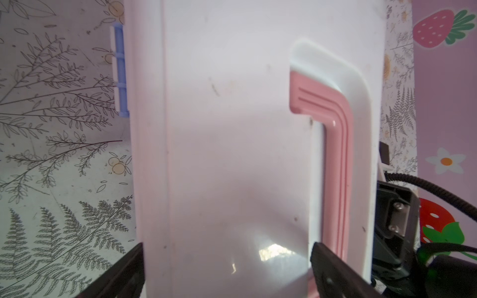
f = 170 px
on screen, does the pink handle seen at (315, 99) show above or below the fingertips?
Above
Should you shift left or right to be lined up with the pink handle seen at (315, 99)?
Right
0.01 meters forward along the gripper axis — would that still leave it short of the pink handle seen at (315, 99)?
Yes
